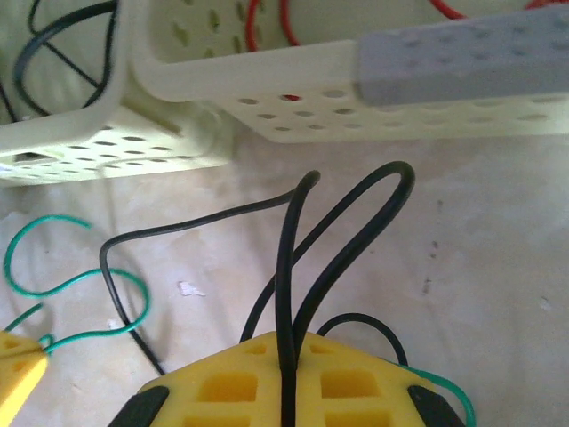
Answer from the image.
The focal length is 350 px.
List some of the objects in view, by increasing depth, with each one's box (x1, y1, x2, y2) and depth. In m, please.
- white plastic basket: [132, 0, 569, 142], 0.111 m
- white plastic basket: [0, 0, 233, 186], 0.122 m
- red cable: [245, 0, 260, 52], 0.144 m
- red cable: [280, 0, 300, 46], 0.173 m

